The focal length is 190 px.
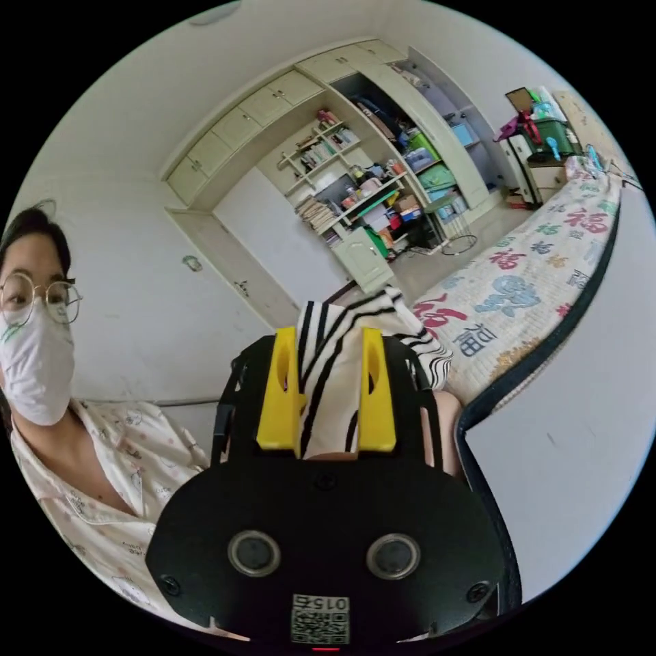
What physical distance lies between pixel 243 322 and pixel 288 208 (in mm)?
2060

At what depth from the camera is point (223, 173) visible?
80.78 inches

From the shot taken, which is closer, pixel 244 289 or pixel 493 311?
pixel 493 311

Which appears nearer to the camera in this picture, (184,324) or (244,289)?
(184,324)

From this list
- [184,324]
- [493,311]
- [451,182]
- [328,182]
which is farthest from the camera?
[328,182]

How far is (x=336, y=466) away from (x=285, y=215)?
334.5 cm

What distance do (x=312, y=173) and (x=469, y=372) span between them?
322.1cm

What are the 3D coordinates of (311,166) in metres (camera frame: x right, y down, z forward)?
(-0.199, -2.496, 2.247)

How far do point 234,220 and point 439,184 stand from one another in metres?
3.196

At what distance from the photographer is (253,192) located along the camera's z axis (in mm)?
2552

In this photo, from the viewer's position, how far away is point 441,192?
187.2cm

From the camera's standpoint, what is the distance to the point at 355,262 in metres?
2.346

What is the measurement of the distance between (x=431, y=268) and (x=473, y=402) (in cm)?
216.1

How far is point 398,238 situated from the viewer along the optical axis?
2513 millimetres

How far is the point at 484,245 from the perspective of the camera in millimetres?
1514

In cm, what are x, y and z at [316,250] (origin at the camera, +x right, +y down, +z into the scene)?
(-12.4, -132.5, 291.5)

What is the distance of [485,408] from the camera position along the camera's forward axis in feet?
0.718

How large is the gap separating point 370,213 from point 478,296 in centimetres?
245.1

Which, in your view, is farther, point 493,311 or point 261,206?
point 261,206

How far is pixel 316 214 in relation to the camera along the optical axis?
2.201m

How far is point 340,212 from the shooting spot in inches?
88.48

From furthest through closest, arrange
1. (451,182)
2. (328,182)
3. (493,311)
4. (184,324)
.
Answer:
(328,182), (451,182), (184,324), (493,311)

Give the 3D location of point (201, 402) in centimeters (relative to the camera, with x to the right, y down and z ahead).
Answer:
(-70.8, 39.5, 94.2)
